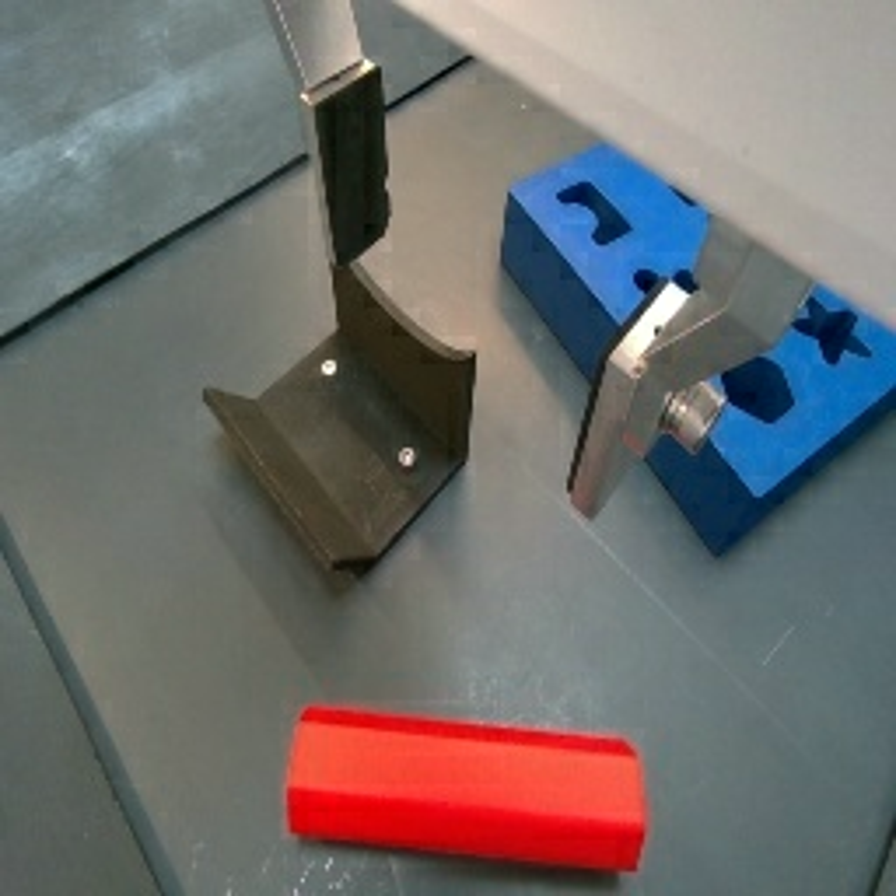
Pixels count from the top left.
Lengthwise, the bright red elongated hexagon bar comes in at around 15 centimetres.
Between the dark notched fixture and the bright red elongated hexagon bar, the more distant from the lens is the dark notched fixture.
